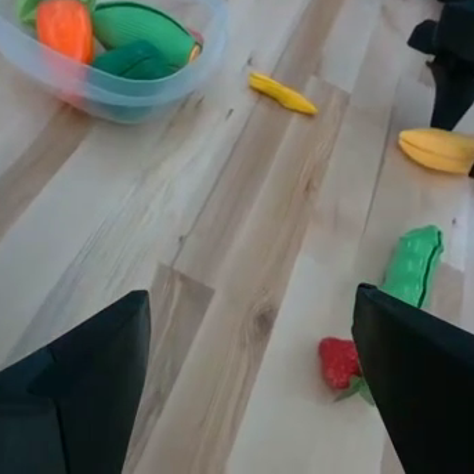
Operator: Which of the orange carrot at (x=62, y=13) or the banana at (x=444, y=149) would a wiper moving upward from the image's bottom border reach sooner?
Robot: the banana
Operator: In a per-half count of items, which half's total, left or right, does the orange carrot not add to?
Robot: right
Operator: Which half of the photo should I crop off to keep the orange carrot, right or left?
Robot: right
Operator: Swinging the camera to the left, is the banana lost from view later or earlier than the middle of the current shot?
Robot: earlier
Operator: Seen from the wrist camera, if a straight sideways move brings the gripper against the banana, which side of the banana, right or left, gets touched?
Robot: left
